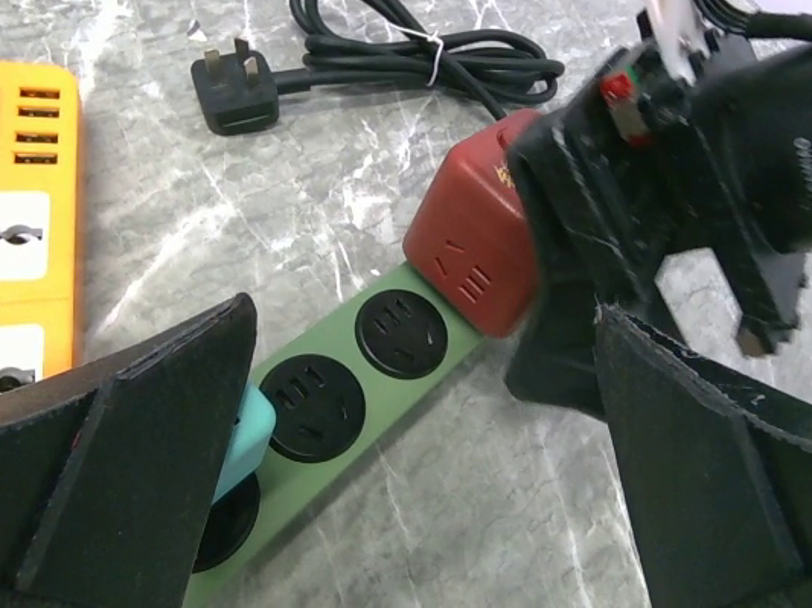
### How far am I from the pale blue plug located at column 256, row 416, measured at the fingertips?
4.7 cm

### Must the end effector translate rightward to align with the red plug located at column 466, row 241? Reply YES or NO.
YES

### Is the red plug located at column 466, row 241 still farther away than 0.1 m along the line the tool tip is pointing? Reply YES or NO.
NO

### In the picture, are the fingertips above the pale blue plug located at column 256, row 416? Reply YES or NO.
YES

